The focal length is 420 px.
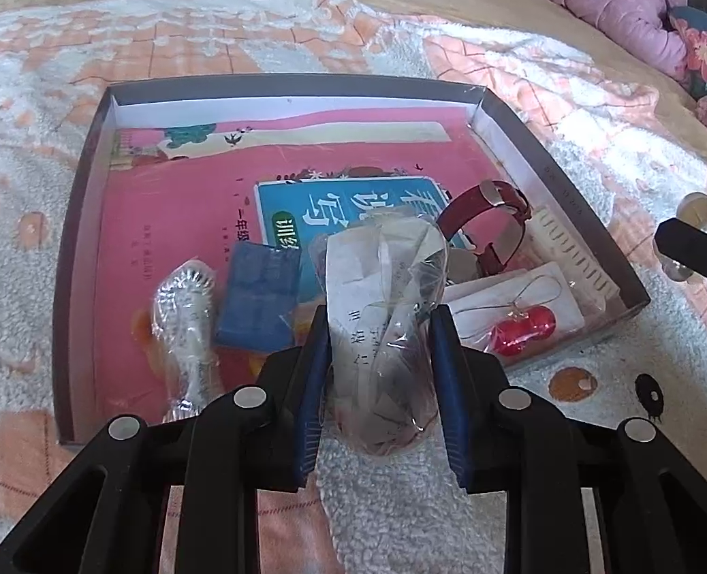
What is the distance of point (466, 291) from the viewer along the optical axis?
21.0cm

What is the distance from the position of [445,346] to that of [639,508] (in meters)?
0.060

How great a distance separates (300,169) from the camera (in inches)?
10.09

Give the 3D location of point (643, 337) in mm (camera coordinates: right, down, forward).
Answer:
(194, 42, 234)

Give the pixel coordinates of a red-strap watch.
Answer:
(490, 221)

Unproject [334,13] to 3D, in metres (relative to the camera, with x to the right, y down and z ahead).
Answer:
(-0.026, -0.304, 0.398)

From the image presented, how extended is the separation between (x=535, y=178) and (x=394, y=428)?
25.3 cm

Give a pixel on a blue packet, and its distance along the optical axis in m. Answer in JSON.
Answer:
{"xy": [259, 303], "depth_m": 0.158}

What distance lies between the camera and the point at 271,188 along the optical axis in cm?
24.1

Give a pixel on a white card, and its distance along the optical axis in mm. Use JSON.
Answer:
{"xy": [524, 330], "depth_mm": 182}

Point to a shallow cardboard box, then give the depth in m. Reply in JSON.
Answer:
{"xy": [300, 85], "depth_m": 0.272}

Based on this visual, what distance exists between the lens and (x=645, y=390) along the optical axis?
8.37 inches

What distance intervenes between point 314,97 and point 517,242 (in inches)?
7.03

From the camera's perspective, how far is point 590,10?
795 millimetres

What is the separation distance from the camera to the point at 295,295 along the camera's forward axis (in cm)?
16.5

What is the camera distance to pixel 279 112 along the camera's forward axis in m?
0.282

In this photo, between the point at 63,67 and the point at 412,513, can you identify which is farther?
the point at 63,67

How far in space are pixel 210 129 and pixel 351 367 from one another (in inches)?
9.02

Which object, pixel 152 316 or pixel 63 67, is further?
pixel 63 67

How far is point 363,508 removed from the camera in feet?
0.519

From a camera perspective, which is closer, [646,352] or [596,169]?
[646,352]
